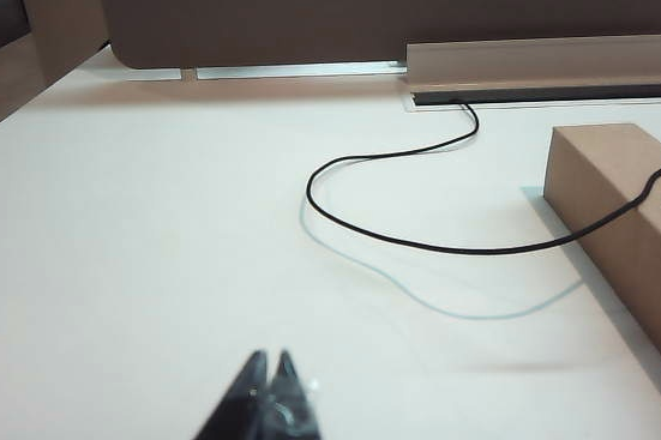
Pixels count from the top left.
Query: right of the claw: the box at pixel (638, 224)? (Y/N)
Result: Y
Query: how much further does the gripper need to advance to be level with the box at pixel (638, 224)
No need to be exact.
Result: 20cm
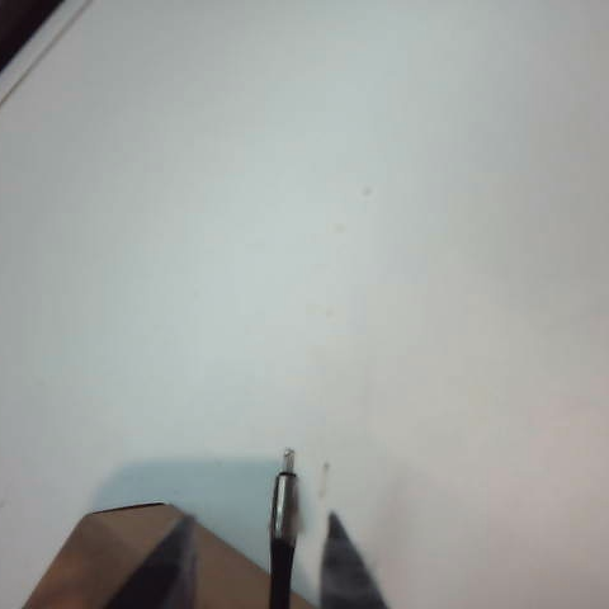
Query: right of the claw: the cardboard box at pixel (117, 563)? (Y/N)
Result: N
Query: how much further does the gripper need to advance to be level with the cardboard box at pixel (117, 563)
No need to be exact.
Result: 5cm
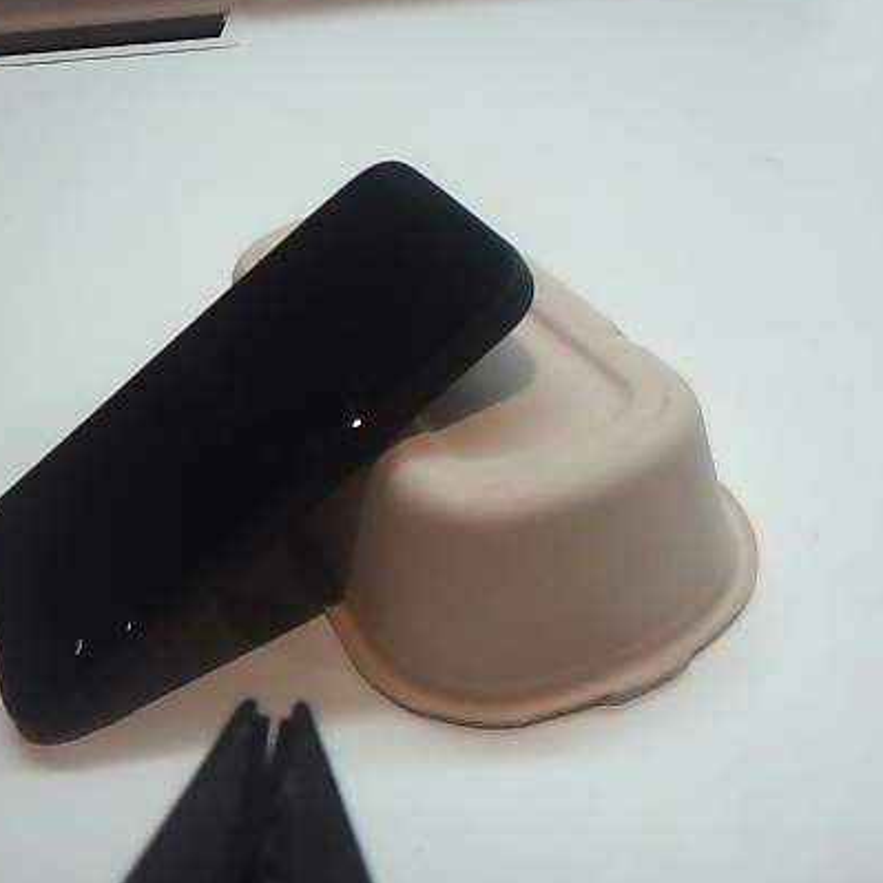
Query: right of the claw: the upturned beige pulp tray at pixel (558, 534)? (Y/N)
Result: Y
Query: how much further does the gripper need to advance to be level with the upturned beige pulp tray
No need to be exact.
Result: 11cm
